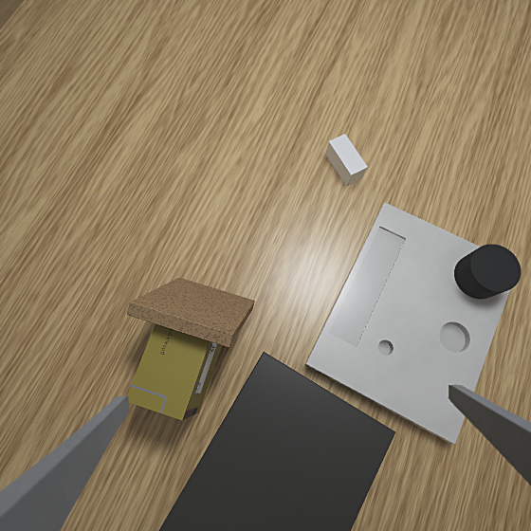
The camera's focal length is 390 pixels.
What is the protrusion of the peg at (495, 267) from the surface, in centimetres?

3

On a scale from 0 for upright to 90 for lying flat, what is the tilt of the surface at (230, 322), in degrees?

26

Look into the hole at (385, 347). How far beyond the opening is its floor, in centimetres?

1

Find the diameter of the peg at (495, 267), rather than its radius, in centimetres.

4

